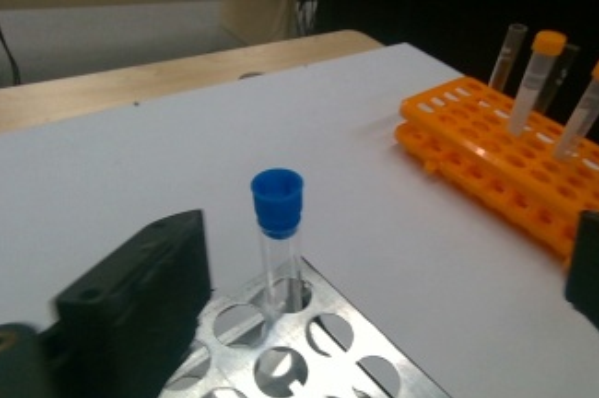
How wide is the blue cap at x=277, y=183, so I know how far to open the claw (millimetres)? 14
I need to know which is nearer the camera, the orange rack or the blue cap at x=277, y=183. blue cap
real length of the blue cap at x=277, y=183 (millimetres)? 23
